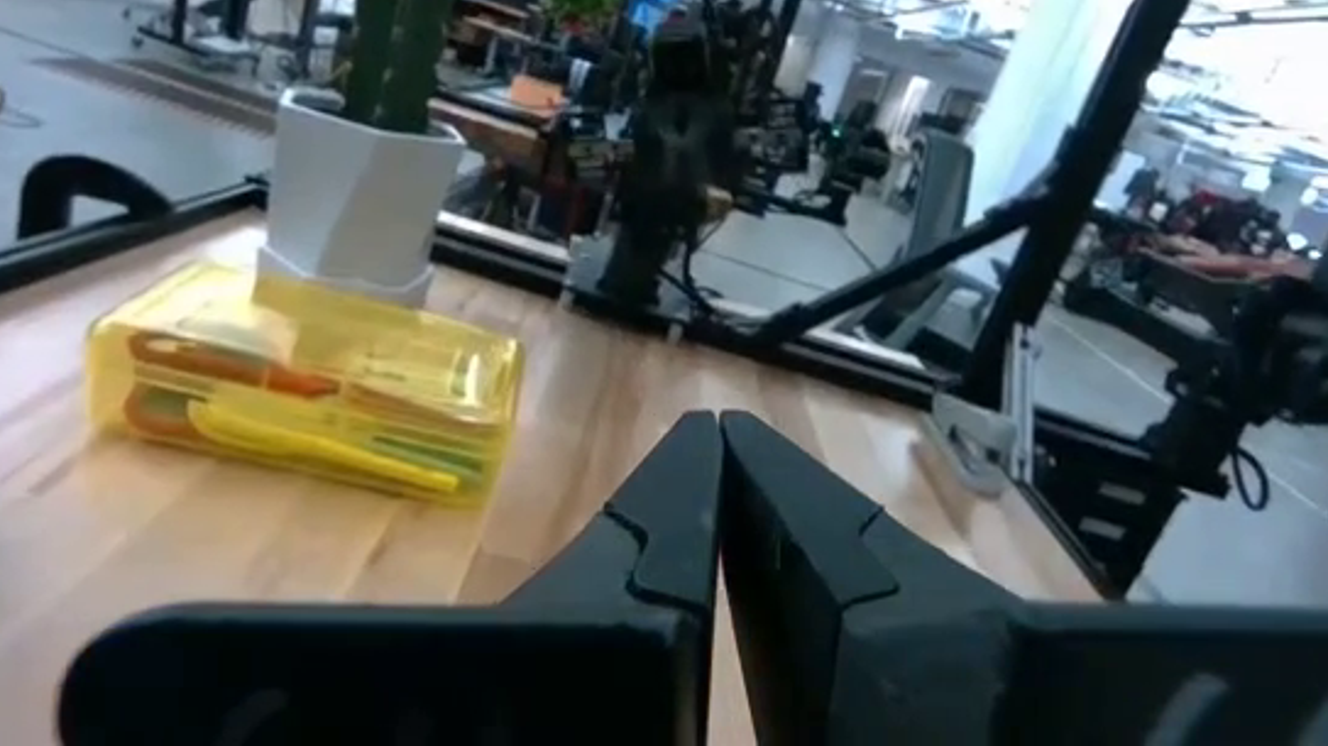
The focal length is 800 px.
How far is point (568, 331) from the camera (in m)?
0.694
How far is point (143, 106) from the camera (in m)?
4.135
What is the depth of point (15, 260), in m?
0.479
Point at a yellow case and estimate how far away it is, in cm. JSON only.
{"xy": [258, 368], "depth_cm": 38.2}
